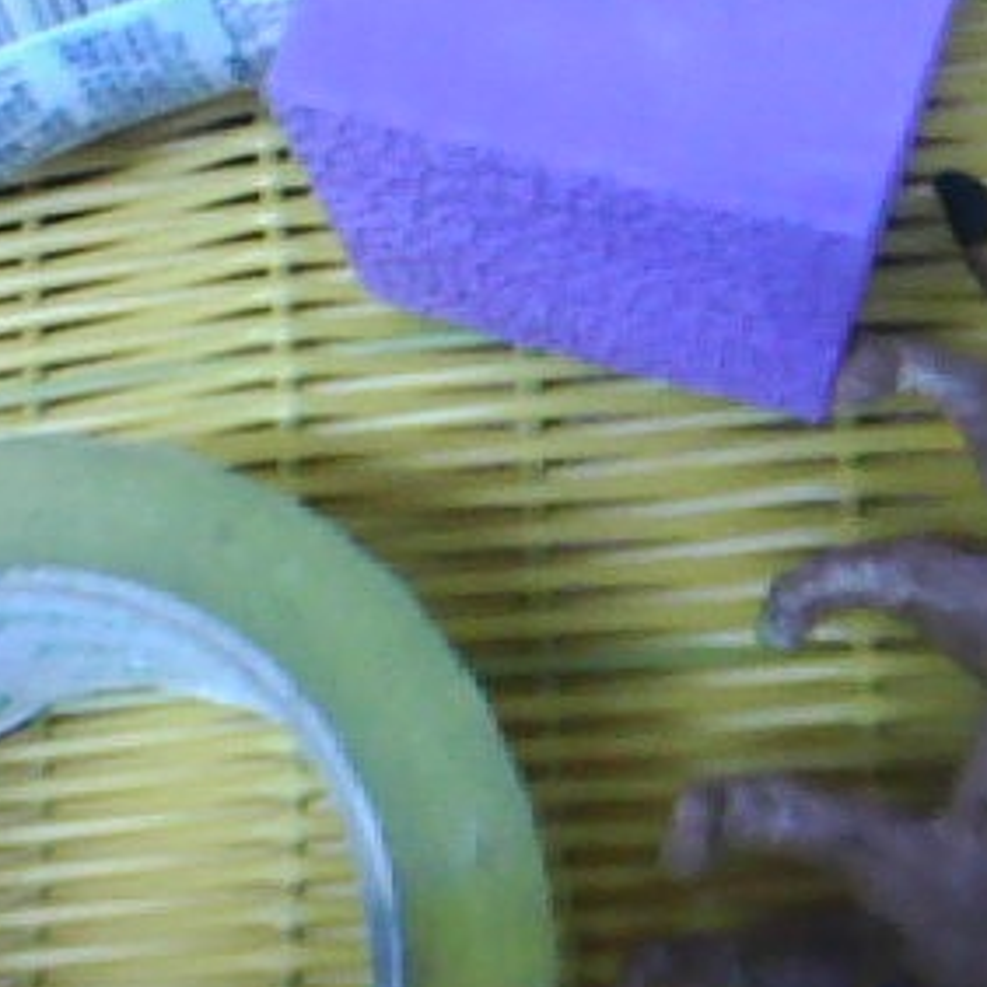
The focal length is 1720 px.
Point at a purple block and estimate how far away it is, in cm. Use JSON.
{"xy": [610, 145], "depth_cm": 16.4}
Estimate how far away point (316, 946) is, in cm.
21.9
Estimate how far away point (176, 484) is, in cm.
17.9
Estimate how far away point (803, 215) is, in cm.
16.0
